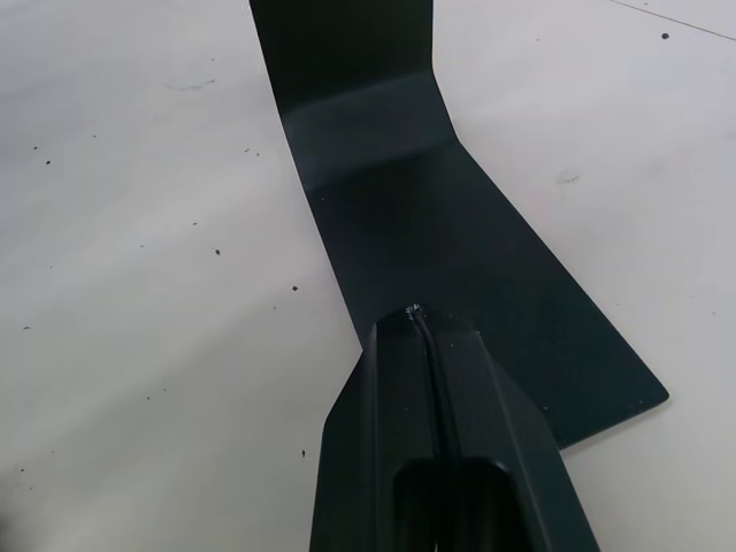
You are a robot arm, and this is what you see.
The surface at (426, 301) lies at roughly 10.7 centimetres from the camera.
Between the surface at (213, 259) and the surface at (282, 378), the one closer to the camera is the surface at (282, 378).
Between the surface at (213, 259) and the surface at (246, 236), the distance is 1.1 centimetres.
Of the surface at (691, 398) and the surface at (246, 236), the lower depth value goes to the surface at (691, 398).
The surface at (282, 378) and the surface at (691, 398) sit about 8.6 centimetres from each other.
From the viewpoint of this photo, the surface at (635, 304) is 10.6 centimetres away.
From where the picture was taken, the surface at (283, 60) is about 12.6 centimetres away.
